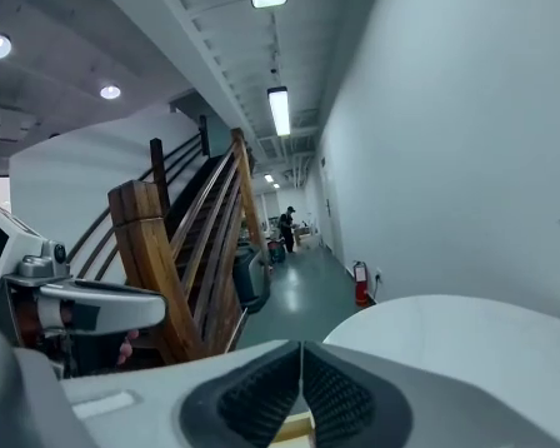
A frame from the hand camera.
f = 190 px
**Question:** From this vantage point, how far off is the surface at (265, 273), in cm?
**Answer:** Roughly 252.5 cm.

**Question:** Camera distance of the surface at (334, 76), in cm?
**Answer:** Roughly 180.4 cm.

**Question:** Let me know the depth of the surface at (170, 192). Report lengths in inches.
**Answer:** It's 130.7 in away.

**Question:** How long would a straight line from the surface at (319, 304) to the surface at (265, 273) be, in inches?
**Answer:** The distance is about 33.9 in.

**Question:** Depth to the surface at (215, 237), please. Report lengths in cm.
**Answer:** Maybe 162.2 cm.

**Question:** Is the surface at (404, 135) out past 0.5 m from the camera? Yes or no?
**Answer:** yes

